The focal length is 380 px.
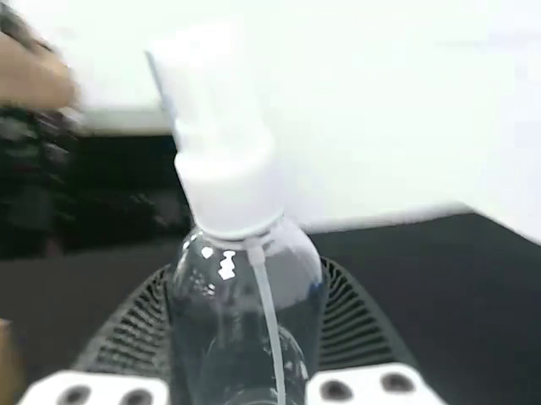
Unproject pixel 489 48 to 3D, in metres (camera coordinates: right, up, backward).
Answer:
(0.329, 0.222, -0.566)

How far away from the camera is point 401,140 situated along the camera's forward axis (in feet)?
2.336

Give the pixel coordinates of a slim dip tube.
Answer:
(264,313)

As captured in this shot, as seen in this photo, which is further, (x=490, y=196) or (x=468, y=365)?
(x=490, y=196)

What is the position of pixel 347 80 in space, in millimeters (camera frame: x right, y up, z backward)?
(160, 230, -746)

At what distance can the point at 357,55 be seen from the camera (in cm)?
71.5

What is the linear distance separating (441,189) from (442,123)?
116 mm

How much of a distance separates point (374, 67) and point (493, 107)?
0.213m

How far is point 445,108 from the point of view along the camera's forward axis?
63.5 centimetres

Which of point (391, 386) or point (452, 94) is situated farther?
point (452, 94)

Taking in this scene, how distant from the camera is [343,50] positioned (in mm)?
729

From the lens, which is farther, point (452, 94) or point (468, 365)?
point (452, 94)

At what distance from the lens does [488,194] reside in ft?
2.028

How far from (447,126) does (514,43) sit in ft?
0.491

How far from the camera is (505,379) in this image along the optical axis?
26.5 cm

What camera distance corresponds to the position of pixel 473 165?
24.63 inches

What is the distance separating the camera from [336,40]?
0.732m

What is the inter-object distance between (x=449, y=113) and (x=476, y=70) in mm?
75
